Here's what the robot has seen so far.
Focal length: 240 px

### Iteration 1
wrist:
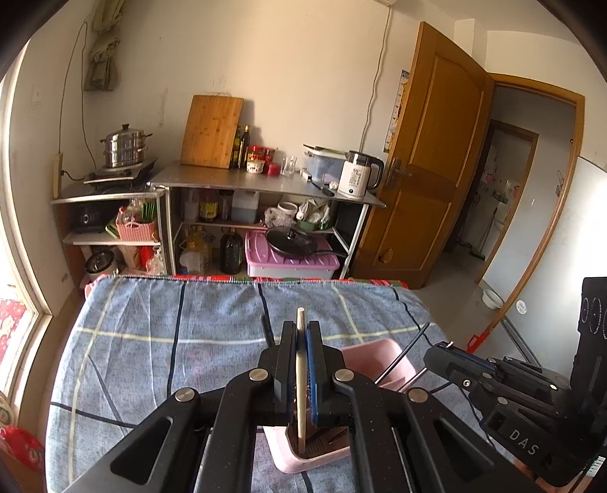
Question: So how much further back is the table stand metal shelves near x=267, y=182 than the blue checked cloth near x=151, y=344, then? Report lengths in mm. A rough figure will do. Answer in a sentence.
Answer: It's 887 mm deeper.

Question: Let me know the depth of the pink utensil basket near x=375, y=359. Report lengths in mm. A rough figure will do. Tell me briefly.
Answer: 252 mm from the camera.

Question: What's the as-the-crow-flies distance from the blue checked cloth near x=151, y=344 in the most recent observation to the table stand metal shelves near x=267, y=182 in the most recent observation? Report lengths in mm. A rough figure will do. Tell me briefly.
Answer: About 1015 mm apart.


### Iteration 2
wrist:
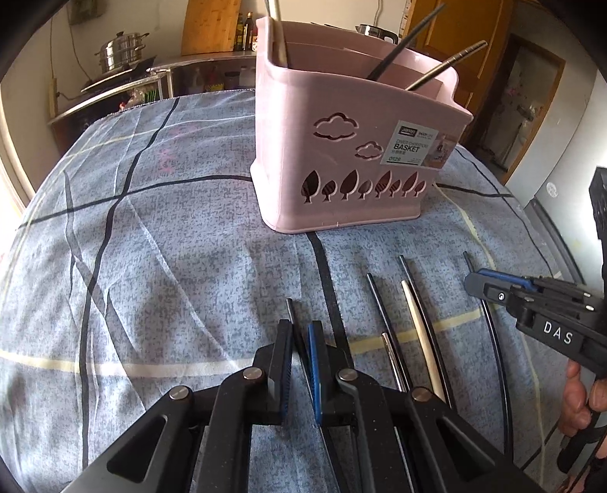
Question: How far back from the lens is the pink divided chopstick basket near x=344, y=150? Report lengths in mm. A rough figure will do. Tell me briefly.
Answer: Roughly 131 mm from the viewpoint.

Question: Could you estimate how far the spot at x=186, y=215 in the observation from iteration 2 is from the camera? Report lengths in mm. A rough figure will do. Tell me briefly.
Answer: Somewhere near 166 mm.


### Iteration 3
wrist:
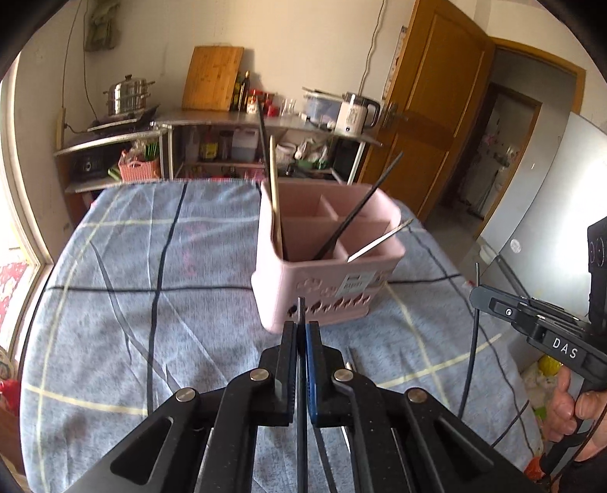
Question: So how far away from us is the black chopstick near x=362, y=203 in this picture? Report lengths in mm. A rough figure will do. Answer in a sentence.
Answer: The camera is 240 mm from the black chopstick near x=362, y=203.


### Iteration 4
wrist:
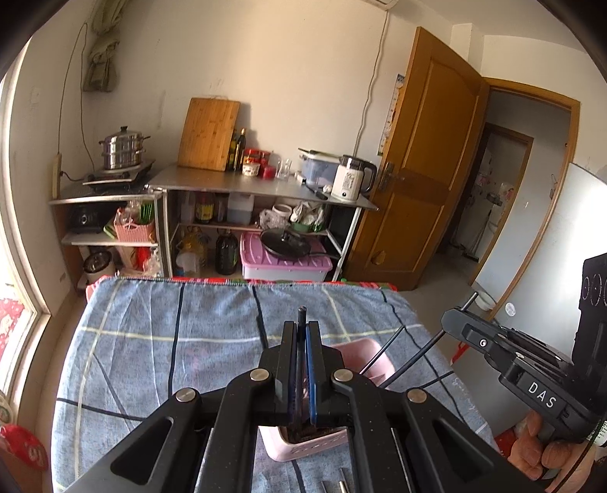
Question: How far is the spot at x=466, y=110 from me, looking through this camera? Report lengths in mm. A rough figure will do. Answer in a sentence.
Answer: The camera is 1167 mm from the spot at x=466, y=110.


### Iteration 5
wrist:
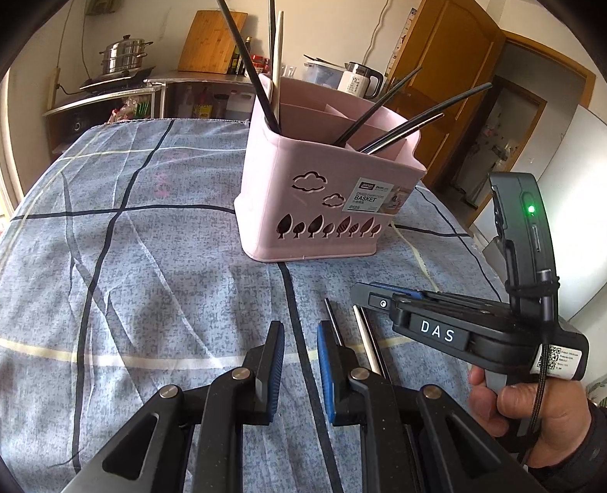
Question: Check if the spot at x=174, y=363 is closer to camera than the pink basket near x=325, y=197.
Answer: Yes

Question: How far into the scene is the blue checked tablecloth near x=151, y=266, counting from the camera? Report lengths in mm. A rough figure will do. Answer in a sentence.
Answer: It's roughly 160 mm from the lens.

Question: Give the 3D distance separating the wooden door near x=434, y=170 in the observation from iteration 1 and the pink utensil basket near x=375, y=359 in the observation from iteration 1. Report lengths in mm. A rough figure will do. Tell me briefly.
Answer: Just about 1466 mm.


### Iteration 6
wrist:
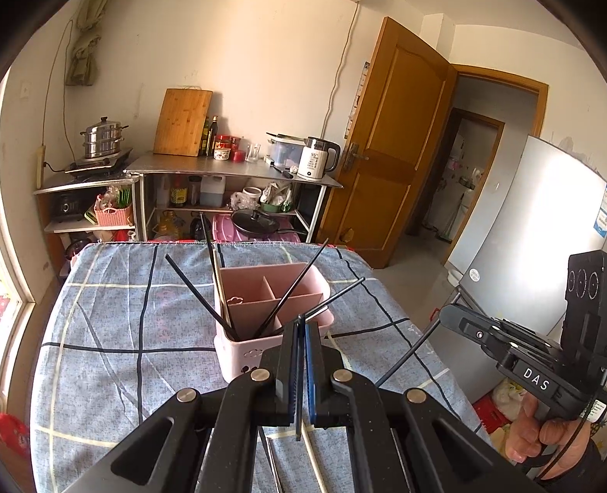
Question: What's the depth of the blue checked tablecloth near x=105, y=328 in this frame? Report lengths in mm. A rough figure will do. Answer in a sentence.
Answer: That's 280 mm.

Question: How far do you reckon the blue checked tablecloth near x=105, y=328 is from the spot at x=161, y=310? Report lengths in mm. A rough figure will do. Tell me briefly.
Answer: ~117 mm

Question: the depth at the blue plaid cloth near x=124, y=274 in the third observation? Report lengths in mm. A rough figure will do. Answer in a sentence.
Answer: I'd say 261 mm.

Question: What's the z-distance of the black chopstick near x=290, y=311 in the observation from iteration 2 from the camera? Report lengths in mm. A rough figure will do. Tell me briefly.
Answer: Roughly 130 mm from the viewpoint.

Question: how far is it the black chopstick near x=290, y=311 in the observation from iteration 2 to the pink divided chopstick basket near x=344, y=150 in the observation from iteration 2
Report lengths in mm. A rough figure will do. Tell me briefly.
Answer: About 98 mm.

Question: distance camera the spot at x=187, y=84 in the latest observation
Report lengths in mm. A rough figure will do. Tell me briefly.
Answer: Depth: 1110 mm.

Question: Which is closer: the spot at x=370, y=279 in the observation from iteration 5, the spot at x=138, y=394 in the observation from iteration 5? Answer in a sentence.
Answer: I'd say the spot at x=138, y=394 in the observation from iteration 5.

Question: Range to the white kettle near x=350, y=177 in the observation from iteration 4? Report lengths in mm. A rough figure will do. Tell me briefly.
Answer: 1178 mm or so.

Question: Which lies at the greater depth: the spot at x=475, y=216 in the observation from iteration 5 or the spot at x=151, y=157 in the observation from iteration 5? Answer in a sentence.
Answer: That's the spot at x=475, y=216 in the observation from iteration 5.

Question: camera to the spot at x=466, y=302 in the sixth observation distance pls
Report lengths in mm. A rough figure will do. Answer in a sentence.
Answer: The spot at x=466, y=302 in the sixth observation sits about 862 mm away.

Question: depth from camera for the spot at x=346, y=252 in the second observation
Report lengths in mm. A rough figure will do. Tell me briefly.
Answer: Depth: 162 mm.

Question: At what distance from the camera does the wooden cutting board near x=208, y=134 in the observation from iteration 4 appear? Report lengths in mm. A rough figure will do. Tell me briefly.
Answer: Somewhere near 1219 mm.

